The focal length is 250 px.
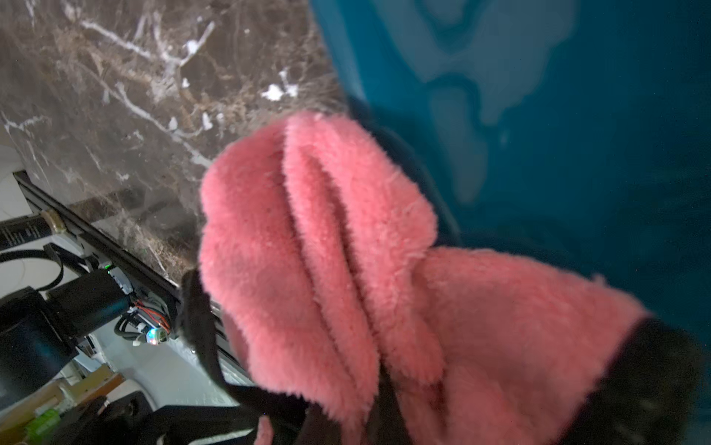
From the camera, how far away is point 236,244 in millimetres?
77

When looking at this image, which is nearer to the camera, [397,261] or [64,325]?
[397,261]

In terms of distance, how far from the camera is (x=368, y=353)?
2.96 inches

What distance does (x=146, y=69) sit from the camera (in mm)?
173

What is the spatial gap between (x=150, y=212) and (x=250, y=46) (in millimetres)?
206

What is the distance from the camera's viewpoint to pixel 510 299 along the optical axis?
7.9 cm

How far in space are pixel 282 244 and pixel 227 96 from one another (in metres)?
0.118

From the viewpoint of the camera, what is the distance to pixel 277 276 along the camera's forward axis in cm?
7.6

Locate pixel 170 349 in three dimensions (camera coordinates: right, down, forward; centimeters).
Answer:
(-27.1, 17.7, 36.7)

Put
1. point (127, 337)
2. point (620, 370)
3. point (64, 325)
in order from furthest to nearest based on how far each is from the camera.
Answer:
point (127, 337)
point (64, 325)
point (620, 370)

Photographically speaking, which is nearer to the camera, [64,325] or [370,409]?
[370,409]

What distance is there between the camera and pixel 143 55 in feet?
0.557

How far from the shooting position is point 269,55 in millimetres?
127

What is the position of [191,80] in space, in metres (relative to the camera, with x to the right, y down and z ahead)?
(-0.103, -0.083, 0.158)

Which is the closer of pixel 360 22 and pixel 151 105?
pixel 360 22

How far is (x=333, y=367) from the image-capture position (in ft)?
0.236

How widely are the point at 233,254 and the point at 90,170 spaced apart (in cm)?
33.0

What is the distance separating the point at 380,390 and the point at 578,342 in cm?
5.7

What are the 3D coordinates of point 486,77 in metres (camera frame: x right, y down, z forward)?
(0.045, -0.046, 0.085)

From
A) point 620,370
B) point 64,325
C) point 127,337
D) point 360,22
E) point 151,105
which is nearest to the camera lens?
point 620,370

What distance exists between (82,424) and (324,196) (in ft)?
0.528

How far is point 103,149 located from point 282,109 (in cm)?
23.6

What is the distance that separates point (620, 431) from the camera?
0.188 feet
